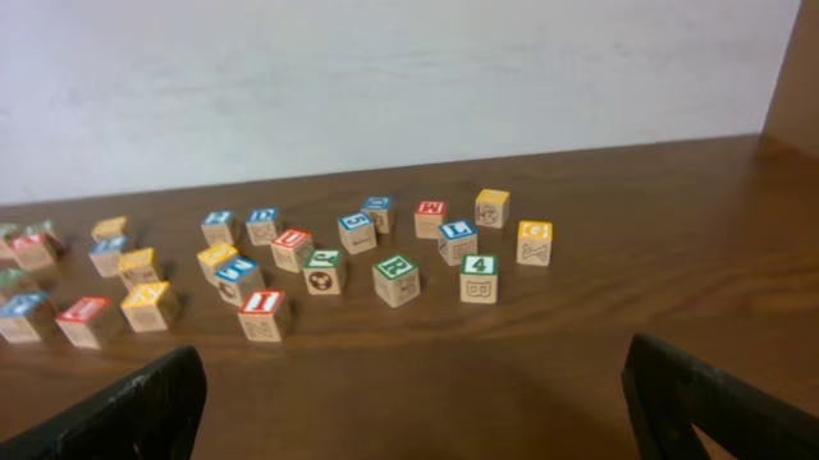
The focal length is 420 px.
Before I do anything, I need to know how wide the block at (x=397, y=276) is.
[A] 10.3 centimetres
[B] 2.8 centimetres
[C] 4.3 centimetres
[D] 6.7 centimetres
[C]
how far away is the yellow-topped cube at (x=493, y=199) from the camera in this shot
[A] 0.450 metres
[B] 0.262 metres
[A]
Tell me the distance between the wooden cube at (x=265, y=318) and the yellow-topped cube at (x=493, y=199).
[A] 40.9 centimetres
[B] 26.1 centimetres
[B]
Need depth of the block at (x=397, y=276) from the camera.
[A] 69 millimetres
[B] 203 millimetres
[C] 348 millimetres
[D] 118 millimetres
[C]
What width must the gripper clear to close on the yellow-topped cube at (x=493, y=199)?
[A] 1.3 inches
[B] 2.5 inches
[A]
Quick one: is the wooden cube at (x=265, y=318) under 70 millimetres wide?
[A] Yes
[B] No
[A]
